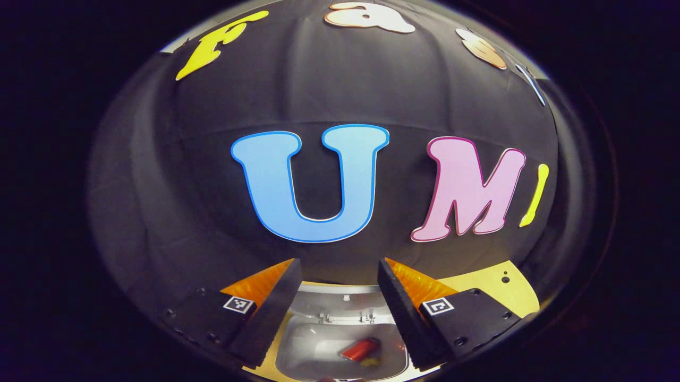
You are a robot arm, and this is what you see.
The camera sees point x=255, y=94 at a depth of 278mm.
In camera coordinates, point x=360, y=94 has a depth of 280mm.
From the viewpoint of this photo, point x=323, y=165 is 344mm away.
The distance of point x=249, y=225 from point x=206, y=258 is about 320mm.
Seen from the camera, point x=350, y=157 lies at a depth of 336mm.
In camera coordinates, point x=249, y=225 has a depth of 423mm.
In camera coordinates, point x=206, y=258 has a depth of 464mm.
